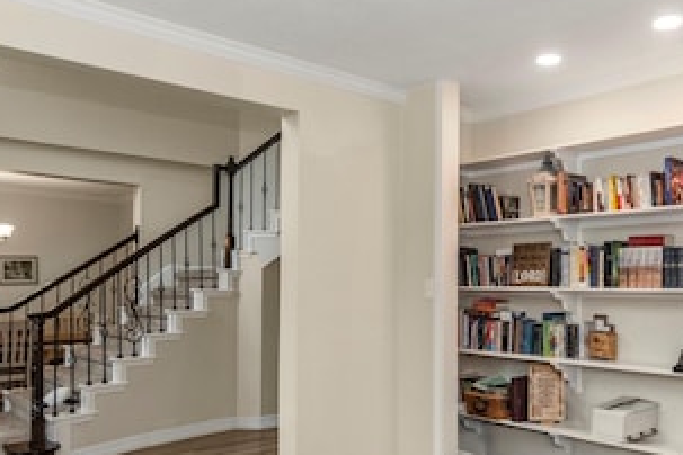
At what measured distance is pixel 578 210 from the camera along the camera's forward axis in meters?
3.88

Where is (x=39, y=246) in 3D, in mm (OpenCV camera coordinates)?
(-4099, 300, 10023)

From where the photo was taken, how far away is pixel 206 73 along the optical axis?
3.76 metres

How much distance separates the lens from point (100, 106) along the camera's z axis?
22.2ft

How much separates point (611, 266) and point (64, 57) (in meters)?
2.99

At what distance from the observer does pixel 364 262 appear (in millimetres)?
4344

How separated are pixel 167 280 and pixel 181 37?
419 cm

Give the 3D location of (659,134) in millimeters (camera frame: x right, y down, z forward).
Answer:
(1767, -521, 3513)

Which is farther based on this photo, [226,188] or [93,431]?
[226,188]

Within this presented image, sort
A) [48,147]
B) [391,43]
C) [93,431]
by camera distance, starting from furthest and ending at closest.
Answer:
[48,147]
[93,431]
[391,43]

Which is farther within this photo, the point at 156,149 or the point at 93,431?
the point at 156,149

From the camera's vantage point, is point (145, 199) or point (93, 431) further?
point (145, 199)

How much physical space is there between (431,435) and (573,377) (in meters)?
0.98

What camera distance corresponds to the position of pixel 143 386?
19.1 ft

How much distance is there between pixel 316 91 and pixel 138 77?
108 cm

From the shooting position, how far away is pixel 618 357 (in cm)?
380

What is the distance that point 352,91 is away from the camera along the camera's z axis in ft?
14.3

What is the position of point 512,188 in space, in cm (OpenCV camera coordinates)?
(122, -28, 461)

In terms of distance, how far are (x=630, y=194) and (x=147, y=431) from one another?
14.3ft

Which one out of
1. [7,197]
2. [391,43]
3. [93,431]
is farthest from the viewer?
[7,197]

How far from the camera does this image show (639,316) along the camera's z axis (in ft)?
12.2

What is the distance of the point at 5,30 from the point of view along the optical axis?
318 centimetres

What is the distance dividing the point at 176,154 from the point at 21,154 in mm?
1355
